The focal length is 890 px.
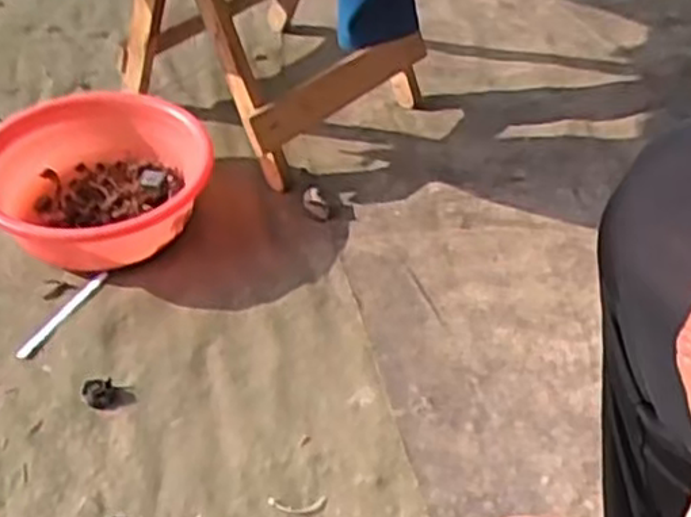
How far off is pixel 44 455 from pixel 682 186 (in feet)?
2.096

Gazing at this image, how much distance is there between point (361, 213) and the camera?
42.35 inches

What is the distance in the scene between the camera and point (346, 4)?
1.144 m

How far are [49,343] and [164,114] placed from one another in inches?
11.76

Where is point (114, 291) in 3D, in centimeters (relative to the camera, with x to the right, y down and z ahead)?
(-24.8, 3.6, 96.6)

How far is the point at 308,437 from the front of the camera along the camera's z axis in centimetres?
84.5

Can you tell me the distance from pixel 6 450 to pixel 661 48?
1.068 metres

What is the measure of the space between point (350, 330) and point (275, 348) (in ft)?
0.282

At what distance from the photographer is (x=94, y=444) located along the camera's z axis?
2.723ft

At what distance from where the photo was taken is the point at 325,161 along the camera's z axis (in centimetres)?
116.2

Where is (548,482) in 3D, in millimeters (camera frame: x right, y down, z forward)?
(190, 211, 840)

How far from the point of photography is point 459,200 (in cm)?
107.8

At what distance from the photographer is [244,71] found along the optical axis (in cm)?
103.8

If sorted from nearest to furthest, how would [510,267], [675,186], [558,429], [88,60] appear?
[675,186] < [558,429] < [510,267] < [88,60]

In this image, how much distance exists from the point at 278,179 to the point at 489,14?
0.561m

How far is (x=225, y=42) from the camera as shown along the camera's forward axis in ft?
3.333

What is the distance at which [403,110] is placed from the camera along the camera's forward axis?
1222mm

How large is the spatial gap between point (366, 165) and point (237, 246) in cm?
22.4

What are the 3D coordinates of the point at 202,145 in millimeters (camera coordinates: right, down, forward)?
(-168, -133, 1050)

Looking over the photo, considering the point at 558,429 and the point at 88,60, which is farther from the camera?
the point at 88,60

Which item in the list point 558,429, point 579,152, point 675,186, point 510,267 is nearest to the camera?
point 675,186

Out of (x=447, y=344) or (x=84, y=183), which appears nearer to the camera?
(x=447, y=344)

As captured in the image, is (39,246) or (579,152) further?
(579,152)
